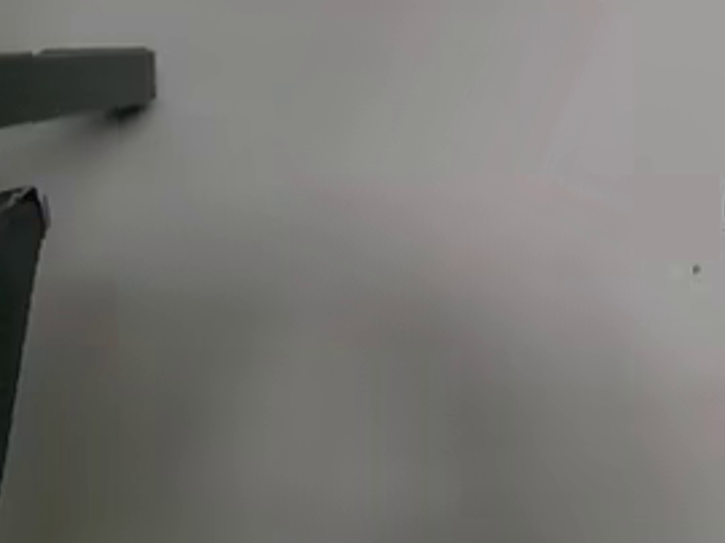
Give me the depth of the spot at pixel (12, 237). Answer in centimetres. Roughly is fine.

around 9 cm

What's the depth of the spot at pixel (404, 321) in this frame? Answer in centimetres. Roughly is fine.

around 14 cm

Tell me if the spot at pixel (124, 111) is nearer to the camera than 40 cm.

yes

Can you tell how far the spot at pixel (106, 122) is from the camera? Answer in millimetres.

around 165 mm

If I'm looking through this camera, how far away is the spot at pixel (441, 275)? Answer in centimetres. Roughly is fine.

around 14 cm

